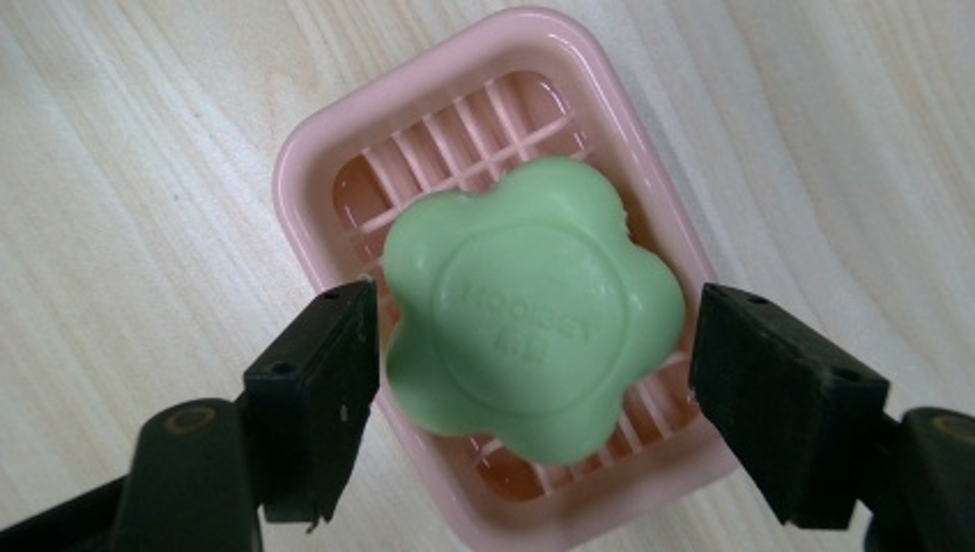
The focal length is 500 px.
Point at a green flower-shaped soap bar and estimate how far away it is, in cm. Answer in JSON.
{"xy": [543, 304], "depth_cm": 9.5}
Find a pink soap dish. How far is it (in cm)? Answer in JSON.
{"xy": [509, 97], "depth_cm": 12.4}
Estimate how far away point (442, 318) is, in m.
0.097
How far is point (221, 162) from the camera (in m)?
0.148
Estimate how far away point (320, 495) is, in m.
0.070
